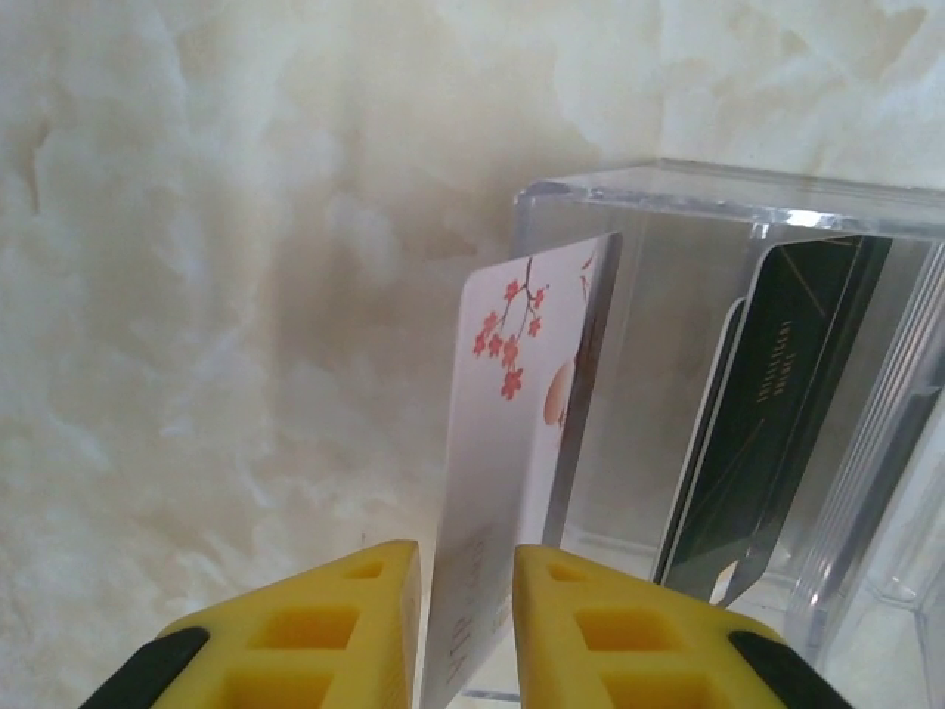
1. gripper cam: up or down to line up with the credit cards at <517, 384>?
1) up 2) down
1
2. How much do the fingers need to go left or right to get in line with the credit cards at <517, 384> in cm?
0.8 centimeters right
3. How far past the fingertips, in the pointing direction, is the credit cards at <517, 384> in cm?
1.1 centimeters
